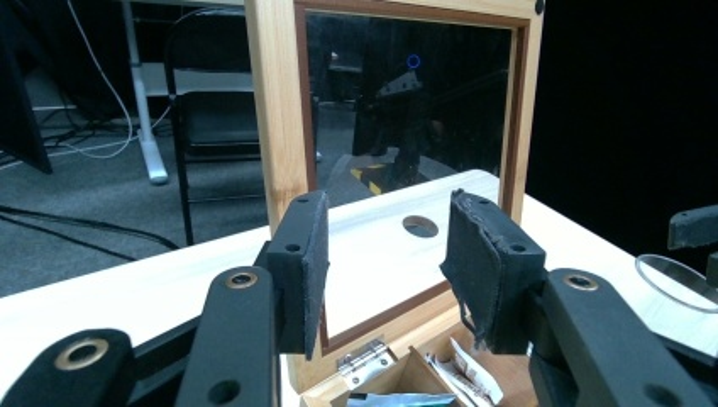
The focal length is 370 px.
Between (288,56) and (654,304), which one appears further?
(654,304)

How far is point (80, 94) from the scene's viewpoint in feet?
5.695

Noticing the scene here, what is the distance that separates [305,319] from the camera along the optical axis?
7.9 centimetres

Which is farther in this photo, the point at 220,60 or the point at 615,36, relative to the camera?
the point at 220,60

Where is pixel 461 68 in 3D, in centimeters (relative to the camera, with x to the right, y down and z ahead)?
(6.5, -8.6, 23.4)

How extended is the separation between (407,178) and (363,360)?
0.119 metres

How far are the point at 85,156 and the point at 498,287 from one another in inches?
78.57

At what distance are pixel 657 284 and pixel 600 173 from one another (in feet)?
2.297

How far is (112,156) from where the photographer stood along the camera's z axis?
1.655 m

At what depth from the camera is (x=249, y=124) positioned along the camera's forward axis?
3.864 feet

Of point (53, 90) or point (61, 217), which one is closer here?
point (61, 217)

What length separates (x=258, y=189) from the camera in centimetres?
164.2

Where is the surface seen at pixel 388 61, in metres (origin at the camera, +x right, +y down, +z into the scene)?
(0.016, -0.076, 0.198)

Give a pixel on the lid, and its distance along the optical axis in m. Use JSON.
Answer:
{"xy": [276, 102], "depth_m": 0.163}

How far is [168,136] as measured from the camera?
189.7 cm

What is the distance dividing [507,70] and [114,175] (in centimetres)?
171.8

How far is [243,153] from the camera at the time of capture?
1132mm

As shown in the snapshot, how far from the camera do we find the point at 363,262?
0.753 ft
